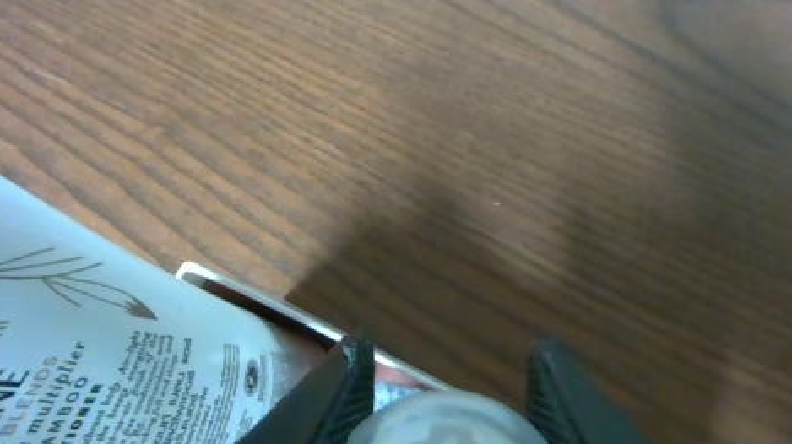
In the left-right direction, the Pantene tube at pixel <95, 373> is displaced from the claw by 5.4 cm to the left.
